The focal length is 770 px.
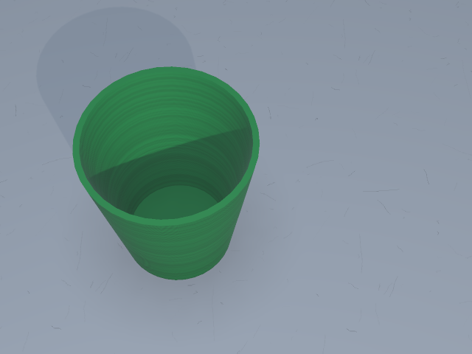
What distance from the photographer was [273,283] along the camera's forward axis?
16.42 inches

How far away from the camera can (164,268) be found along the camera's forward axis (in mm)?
396

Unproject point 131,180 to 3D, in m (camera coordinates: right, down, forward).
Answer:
(-0.056, 0.002, 0.417)

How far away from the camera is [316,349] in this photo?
1.310 feet

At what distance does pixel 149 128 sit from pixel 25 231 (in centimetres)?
9.8

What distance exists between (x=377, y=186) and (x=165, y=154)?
4.91 inches

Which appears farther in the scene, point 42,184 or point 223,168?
point 42,184

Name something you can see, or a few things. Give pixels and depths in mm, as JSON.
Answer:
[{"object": "cup", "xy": [169, 165], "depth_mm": 426}]

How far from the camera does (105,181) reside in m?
0.386

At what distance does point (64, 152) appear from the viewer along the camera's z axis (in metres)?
0.457

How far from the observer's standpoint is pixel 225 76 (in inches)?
19.07

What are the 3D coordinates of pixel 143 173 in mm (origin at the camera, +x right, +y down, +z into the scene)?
(-51, -2, 422)

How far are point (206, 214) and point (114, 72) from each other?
185 mm

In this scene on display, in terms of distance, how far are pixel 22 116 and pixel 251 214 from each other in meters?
0.153

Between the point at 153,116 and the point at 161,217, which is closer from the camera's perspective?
the point at 153,116

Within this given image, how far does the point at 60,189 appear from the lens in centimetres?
44.4

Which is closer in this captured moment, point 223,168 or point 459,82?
point 223,168

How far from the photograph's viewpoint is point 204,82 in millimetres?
369
